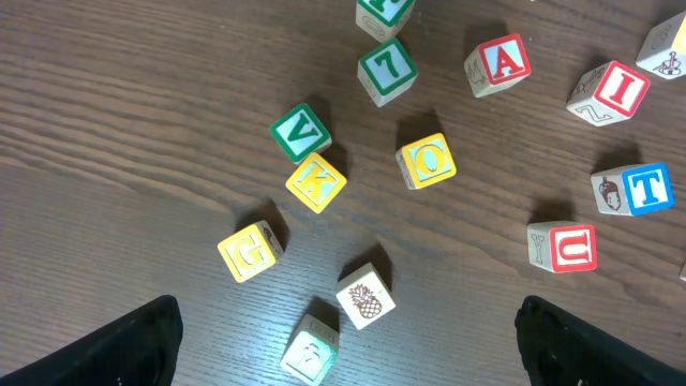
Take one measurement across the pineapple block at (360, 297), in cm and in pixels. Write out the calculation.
True size ≈ 3.3 cm
Edges: (343, 309), (384, 282)
Size in the image = √((384 - 343)² + (309 - 282)²) = 49 px
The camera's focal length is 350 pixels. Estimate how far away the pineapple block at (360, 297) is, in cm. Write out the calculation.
Depth = focal length · true size / size in the image = 350 · 3.3 / 49 = 23.6 cm
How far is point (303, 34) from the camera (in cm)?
26.0
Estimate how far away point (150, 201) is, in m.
0.261
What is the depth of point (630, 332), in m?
0.259
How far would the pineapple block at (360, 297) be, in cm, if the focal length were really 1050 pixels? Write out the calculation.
Depth = focal length · true size / size in the image = 1050 · 3.3 / 49 = 70.7 cm
